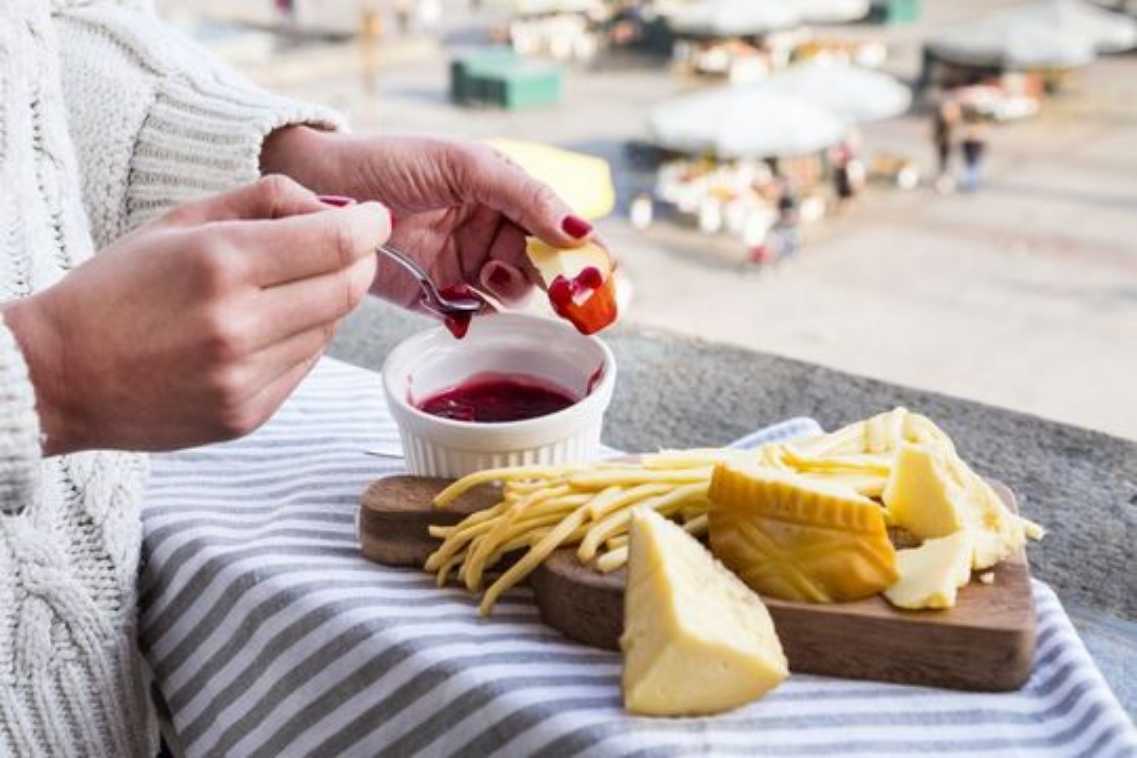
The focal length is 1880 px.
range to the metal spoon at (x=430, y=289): 29.3 inches
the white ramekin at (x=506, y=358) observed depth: 30.1 inches
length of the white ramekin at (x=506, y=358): 3.5 inches
